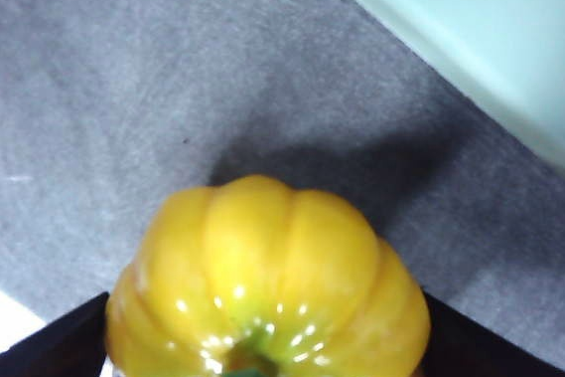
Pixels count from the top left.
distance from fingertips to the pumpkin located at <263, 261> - 0.039 meters
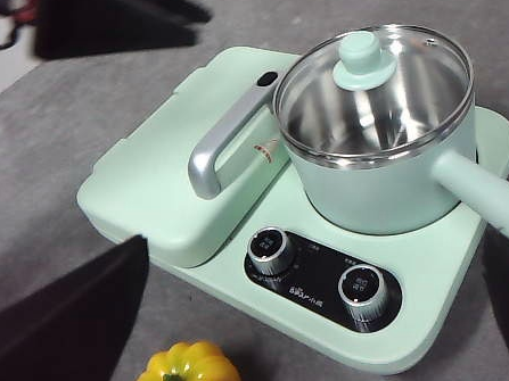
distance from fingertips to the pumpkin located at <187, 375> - 0.298 meters
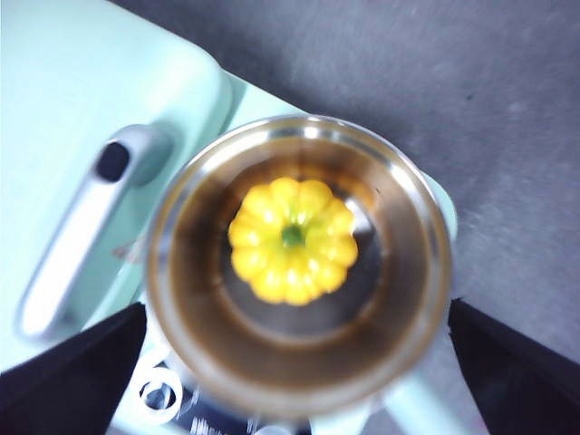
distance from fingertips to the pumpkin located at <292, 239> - 0.112 meters
